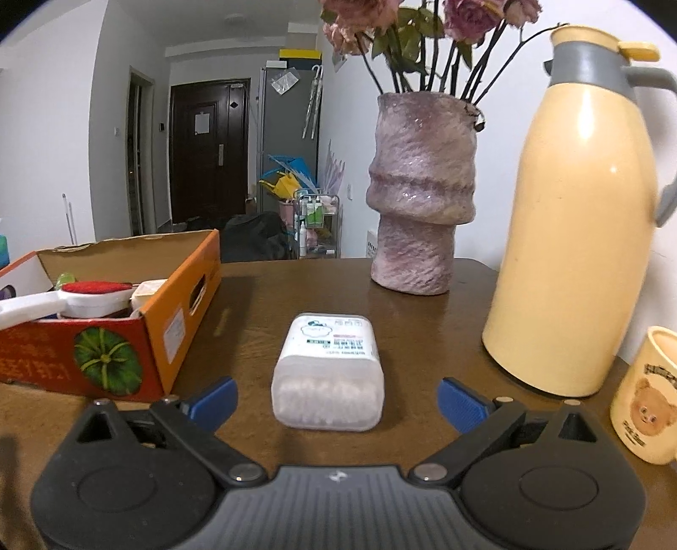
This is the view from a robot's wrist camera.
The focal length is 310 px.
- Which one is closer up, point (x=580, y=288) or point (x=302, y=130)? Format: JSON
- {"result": "point (x=580, y=288)"}
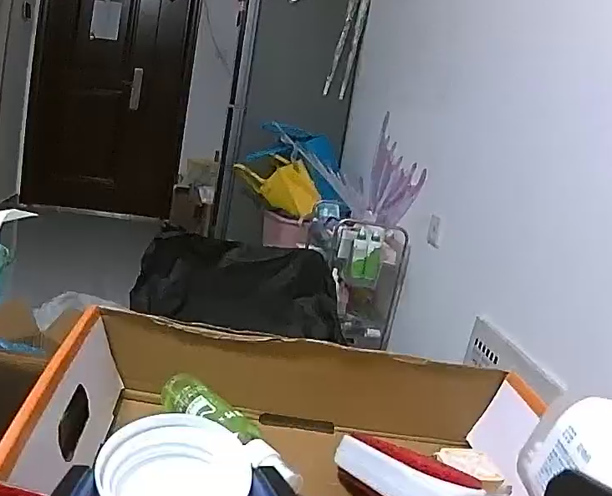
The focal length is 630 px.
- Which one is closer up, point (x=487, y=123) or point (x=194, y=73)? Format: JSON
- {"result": "point (x=487, y=123)"}
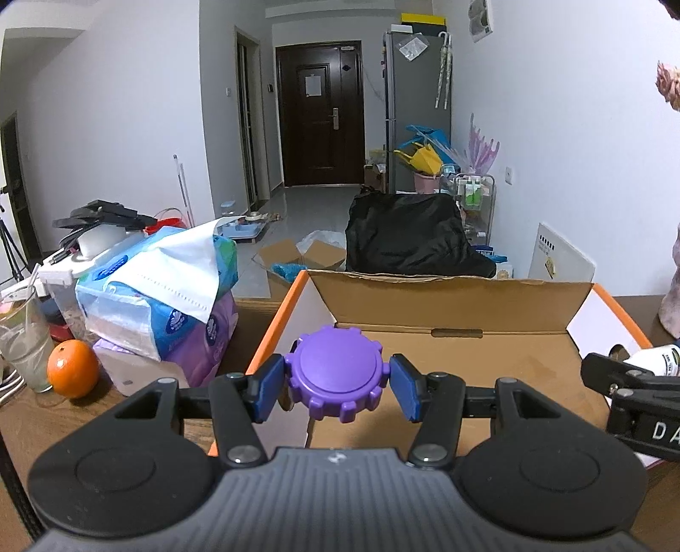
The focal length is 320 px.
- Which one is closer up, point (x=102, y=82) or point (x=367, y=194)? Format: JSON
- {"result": "point (x=367, y=194)"}
